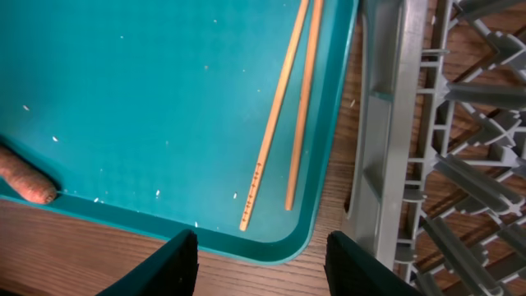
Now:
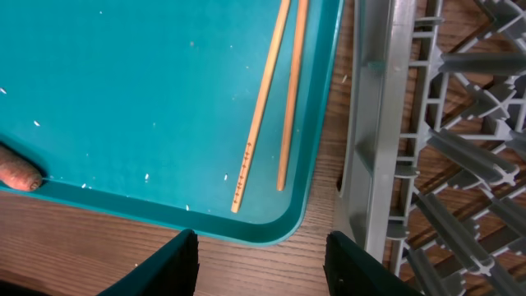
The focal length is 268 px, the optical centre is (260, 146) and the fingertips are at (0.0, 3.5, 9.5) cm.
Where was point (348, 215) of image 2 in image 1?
[356, 236]
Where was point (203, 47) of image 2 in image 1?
[216, 71]
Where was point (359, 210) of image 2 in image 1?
[367, 232]
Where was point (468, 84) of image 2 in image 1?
[473, 112]
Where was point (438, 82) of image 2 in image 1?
[444, 109]
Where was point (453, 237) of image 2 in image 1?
[460, 262]
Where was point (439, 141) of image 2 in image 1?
[445, 167]
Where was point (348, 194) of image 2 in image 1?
[356, 215]
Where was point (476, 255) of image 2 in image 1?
[484, 283]
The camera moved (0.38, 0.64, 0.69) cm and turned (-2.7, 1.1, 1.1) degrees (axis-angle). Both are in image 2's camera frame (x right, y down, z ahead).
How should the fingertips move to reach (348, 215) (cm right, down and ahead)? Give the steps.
Match in image 1: (356, 236)
Lens distortion: small
Corrected for the turn = (356, 236) rotated by (2.7, -1.1, -1.1) degrees = (350, 220)
Parallax in y = 220 - 215 = 5 px, too small to triangulate
Depth by eye ~ 18.8 cm
Right of the camera = (x - centre x) * depth / focal length = (348 - 260) * 18.8 / 268 = 6.2 cm
Down from the camera = (y - centre y) * depth / focal length = (215 - 146) * 18.8 / 268 = 4.8 cm
From the fingertips = (right, down, depth) - fingertips = (6.2, 4.8, 18.8) - (0.0, 3.5, 9.5) = (6.2, 1.3, 9.3) cm
Would closing now pinch that exact spot? no
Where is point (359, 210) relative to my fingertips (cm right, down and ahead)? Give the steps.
Match in image 1: (367, 232)
Lens distortion: small
Corrected for the turn = (367, 232) rotated by (2.7, -1.1, -1.1) degrees = (361, 216)
Parallax in y = 216 - 210 = 6 px, too small to triangulate
Depth by eye ~ 16.0 cm
Right of the camera = (x - centre x) * depth / focal length = (359 - 260) * 16.0 / 268 = 5.9 cm
Down from the camera = (y - centre y) * depth / focal length = (210 - 146) * 16.0 / 268 = 3.8 cm
From the fingertips = (right, down, depth) - fingertips = (5.9, 3.8, 16.0) - (0.0, 3.5, 9.5) = (5.9, 0.3, 6.5) cm
Would closing now pinch that exact spot? no
